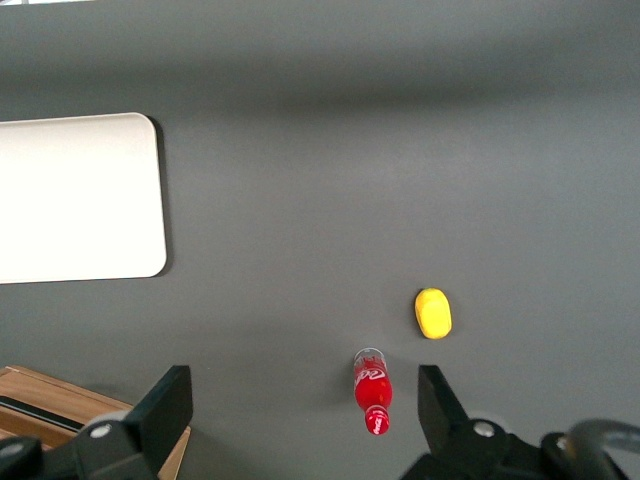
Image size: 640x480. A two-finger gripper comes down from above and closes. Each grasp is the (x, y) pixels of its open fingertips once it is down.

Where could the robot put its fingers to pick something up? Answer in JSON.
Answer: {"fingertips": [[408, 314], [452, 306]]}

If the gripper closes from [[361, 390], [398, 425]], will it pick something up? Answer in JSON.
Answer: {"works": true}

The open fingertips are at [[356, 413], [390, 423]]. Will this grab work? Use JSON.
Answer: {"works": true}

